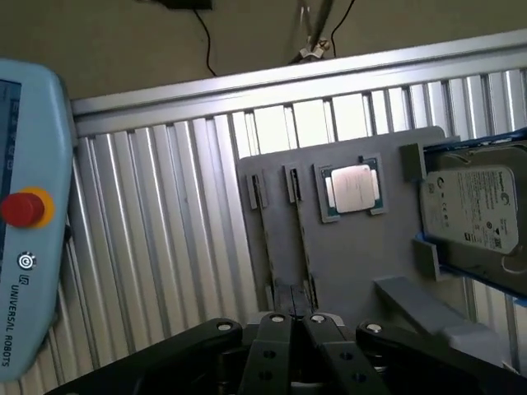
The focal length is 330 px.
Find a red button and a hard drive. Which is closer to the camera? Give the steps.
Red button: pixel (22, 207), depth ≈ 26.4 cm
Hard drive: pixel (473, 192), depth ≈ 23.5 cm
Comparison: 23.5 < 26.4
Answer: hard drive
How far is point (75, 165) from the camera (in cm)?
32.2
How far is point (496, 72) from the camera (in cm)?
32.2
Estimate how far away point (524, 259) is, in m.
0.20
